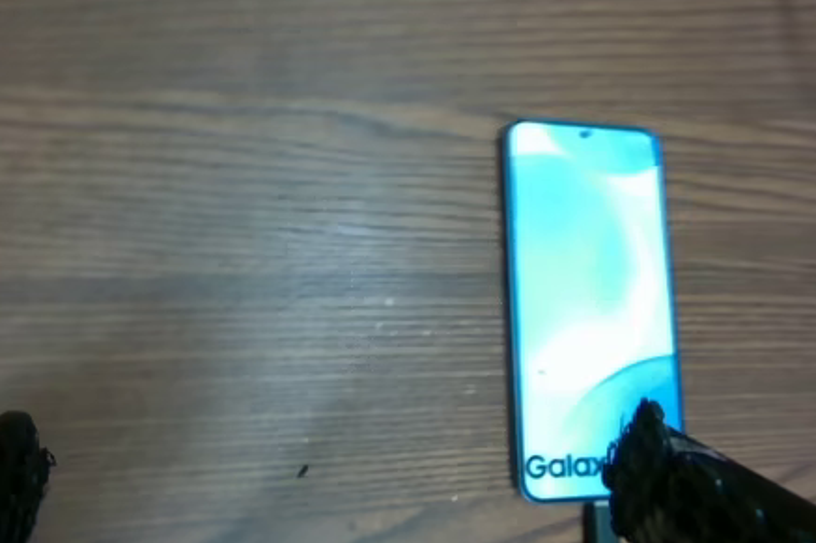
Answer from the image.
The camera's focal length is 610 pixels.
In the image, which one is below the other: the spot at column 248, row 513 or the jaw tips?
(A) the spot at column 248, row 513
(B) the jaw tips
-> (A) the spot at column 248, row 513
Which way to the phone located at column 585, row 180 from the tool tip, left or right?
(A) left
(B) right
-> (B) right
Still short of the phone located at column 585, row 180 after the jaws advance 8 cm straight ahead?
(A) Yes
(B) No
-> (A) Yes
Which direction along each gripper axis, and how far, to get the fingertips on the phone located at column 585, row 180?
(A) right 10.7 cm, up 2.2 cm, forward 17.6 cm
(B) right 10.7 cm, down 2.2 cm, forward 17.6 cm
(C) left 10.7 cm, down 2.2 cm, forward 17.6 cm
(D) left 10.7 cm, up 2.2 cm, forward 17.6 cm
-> (B) right 10.7 cm, down 2.2 cm, forward 17.6 cm
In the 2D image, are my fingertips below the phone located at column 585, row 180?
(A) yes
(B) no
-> (A) yes
